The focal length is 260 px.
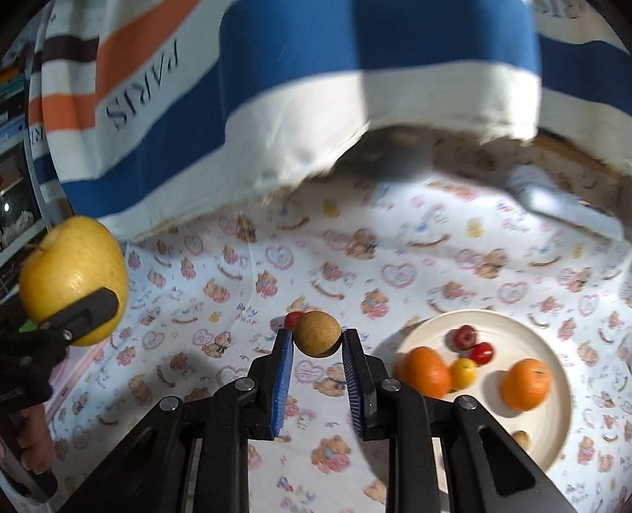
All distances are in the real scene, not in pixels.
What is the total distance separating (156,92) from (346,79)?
187 mm

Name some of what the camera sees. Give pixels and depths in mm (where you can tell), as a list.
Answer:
- small red fruit (291, 319)
- small brown round fruit (317, 334): 112 mm
- white plate (536, 426)

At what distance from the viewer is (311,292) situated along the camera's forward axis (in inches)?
11.43

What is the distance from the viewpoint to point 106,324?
3.99 inches

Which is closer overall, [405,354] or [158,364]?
[405,354]

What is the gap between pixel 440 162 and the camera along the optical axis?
25.4 cm

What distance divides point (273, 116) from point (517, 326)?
0.291 m

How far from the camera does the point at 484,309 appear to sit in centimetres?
22.4

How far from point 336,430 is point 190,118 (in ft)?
0.919

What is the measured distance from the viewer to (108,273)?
107mm

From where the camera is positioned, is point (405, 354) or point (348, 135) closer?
point (348, 135)

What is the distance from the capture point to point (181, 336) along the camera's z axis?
0.262 m

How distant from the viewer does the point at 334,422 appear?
0.575 ft

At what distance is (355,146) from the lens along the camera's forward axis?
0.733 ft

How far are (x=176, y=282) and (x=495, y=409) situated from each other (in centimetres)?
43.2

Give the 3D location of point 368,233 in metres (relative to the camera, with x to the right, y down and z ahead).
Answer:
(0.049, -0.021, 0.231)

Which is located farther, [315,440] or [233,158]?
[315,440]

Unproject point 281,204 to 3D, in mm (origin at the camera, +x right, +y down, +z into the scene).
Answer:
(-34, -51, 245)
